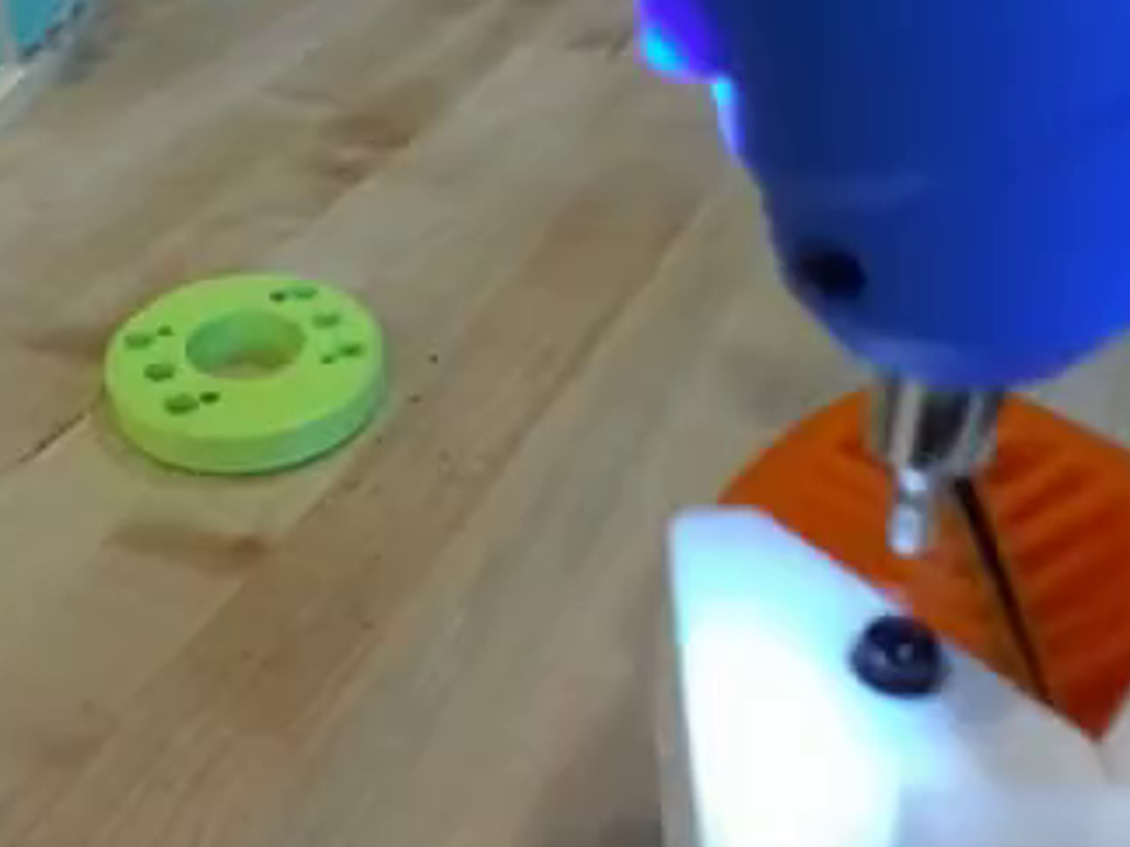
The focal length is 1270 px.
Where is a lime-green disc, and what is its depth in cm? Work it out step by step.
Pixel: (250, 355)
Opposite edges: (106, 376), (383, 376)
Span in the image = 383 - 106 = 277 px
True span: about 8.8 cm
Depth = focal length * true span / span in the image = 1270 * 8.8 / 277 = 40.3 cm
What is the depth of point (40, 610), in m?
0.356
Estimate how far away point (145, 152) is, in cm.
56.4
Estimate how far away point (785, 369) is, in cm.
46.9
